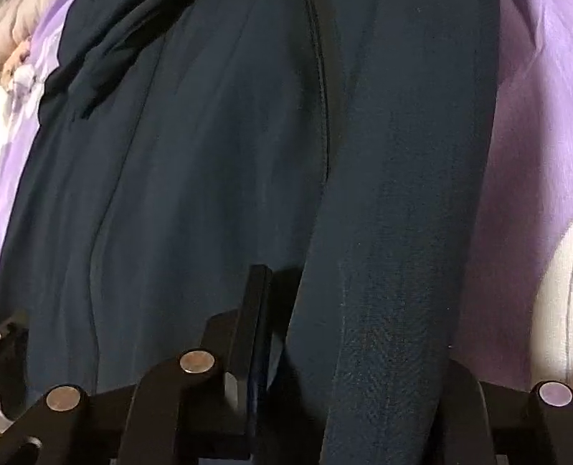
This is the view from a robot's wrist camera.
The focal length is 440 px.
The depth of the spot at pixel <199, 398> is 7.9 centimeters.
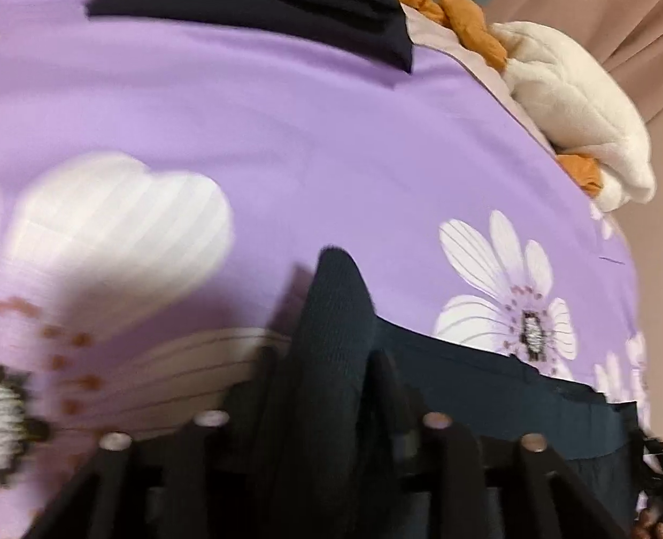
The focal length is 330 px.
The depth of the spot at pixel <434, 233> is 19.9 centimeters.
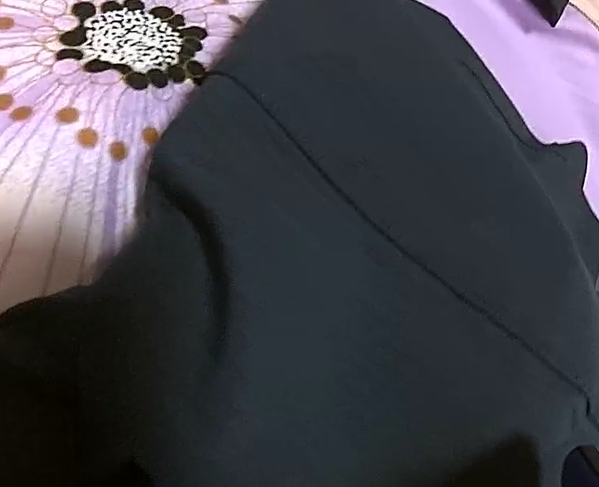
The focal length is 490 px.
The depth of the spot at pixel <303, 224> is 12.4 centimeters.
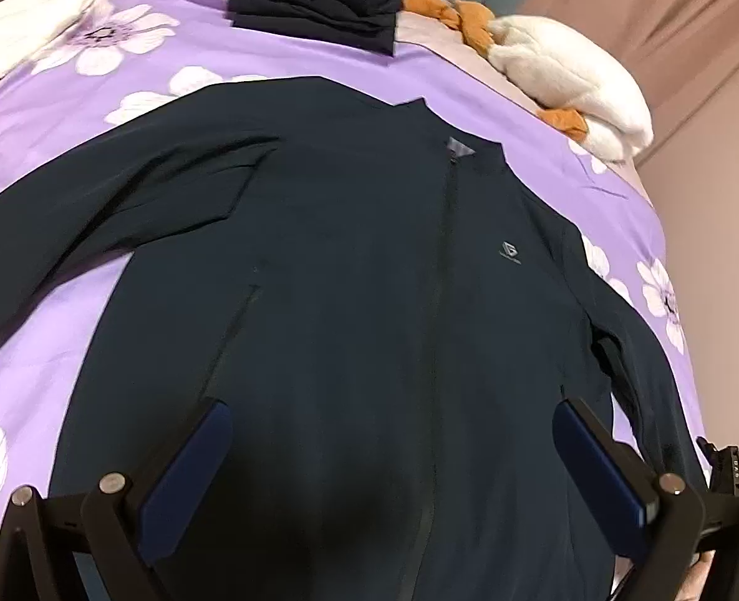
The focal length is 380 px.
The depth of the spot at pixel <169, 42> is 41.0 centimeters.
